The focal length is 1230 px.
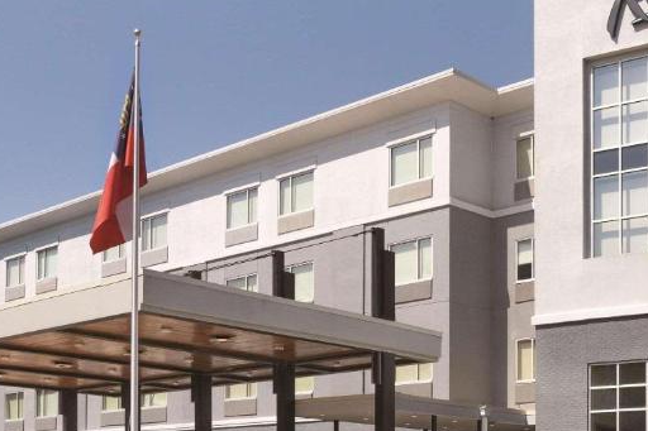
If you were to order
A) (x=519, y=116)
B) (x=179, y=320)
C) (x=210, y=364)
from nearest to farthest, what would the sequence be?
(x=179, y=320) → (x=210, y=364) → (x=519, y=116)

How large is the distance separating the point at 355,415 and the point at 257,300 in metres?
9.73

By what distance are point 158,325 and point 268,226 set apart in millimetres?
23015

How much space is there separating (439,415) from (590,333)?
17.5 feet

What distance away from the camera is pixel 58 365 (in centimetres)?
3659

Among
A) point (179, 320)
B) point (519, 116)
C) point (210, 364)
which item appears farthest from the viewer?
point (519, 116)

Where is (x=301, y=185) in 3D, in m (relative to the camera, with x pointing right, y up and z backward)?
(-0.89, 1.22, -49.97)

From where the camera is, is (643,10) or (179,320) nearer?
(179,320)

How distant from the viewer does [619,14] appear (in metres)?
37.8

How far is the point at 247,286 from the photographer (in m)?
50.4

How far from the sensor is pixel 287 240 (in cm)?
4994

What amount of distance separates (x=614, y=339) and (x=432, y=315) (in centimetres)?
848

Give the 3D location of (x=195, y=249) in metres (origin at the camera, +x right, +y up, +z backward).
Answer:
(-5.72, -1.54, -55.09)

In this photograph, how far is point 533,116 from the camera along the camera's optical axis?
143 feet

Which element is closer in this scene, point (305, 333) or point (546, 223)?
point (305, 333)

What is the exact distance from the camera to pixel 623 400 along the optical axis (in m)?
35.9

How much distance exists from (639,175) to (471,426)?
10.2m

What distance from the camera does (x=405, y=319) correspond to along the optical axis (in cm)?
4433

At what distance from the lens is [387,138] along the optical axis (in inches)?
1818

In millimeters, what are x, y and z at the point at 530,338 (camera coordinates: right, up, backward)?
(7281, -4314, -42695)

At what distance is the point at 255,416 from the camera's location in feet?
164

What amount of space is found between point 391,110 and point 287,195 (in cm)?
717
